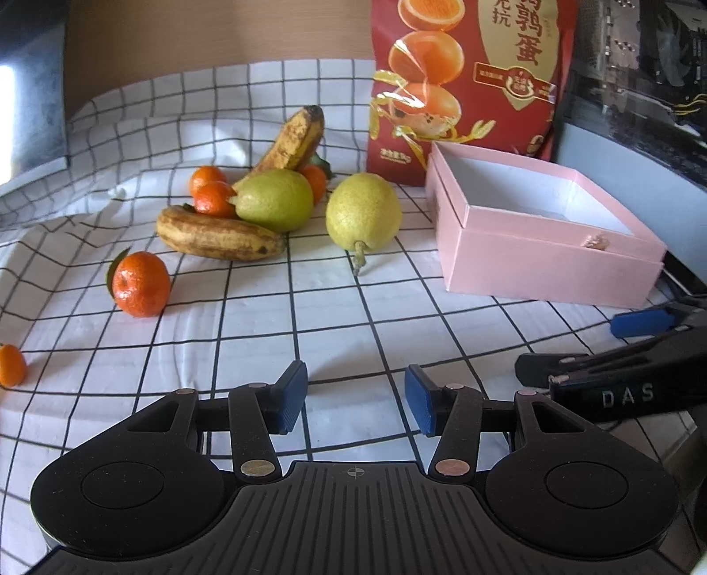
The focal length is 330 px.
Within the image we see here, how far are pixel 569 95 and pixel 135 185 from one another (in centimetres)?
62.0

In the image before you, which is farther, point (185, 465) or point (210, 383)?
point (210, 383)

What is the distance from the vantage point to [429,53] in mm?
294

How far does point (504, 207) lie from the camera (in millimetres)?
362

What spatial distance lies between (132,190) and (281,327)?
287 mm

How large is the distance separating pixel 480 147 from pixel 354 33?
9.15 inches

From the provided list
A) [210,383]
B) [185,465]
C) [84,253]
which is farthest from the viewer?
[84,253]

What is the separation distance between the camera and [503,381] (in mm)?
167

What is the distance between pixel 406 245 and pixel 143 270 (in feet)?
0.67

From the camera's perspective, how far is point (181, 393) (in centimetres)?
8.5

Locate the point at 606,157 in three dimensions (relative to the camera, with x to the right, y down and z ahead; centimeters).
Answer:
(31.5, -16.7, 29.8)

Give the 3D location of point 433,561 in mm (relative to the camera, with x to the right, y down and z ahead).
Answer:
(12, 41, 37)

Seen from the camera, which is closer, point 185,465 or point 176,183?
point 185,465

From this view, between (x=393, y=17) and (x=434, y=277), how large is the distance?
0.30 meters

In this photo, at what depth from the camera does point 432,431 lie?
0.330ft

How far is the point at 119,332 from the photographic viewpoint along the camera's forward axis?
184 millimetres

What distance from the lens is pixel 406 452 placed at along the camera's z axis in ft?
0.45

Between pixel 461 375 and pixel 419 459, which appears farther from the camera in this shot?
pixel 461 375

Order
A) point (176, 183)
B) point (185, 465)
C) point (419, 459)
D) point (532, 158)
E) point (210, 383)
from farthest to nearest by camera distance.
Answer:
1. point (532, 158)
2. point (176, 183)
3. point (210, 383)
4. point (419, 459)
5. point (185, 465)

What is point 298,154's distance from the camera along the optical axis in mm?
261

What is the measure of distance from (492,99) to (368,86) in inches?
6.68

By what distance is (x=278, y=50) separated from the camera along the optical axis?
341 millimetres

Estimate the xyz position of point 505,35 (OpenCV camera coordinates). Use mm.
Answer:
(174, -295, 265)
